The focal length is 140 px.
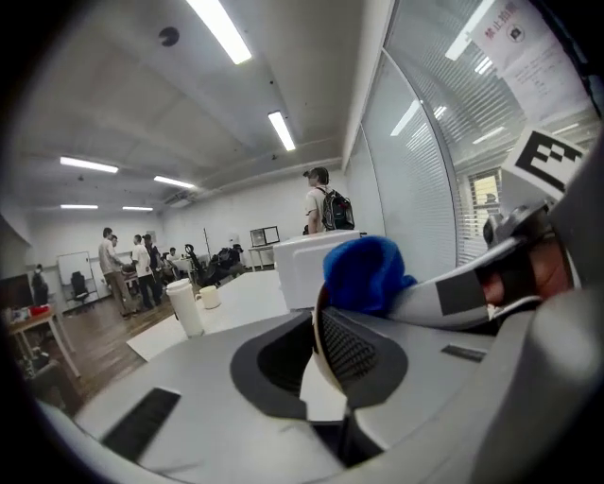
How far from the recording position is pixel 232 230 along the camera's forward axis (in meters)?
4.35

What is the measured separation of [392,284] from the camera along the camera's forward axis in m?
0.08

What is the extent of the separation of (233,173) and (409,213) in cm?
450.7

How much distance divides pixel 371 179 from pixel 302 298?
2.08 meters

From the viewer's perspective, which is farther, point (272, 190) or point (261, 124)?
point (272, 190)

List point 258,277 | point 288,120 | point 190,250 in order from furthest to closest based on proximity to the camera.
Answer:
1. point 288,120
2. point 190,250
3. point 258,277

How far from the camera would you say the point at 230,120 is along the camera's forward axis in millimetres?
2368

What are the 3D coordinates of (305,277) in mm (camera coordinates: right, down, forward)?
(12, 118, 463)

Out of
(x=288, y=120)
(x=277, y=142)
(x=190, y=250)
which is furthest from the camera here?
(x=277, y=142)

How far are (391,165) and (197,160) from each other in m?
4.71

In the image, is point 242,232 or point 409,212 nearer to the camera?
point 409,212

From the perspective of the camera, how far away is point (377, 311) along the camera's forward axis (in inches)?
3.39

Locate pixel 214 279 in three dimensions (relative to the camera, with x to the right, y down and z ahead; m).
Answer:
(-1.645, 0.701, 2.408)

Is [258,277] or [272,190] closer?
[258,277]

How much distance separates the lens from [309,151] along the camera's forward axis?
3553 mm

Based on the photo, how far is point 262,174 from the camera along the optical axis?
12.421 feet

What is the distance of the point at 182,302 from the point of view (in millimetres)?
366

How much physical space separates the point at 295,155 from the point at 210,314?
413.9cm

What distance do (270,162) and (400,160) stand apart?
359.7 centimetres

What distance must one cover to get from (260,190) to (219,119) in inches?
88.74

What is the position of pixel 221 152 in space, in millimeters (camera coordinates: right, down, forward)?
(-2284, -2487, 3322)

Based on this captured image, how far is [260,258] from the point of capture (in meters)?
3.90

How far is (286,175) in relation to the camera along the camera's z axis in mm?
4030
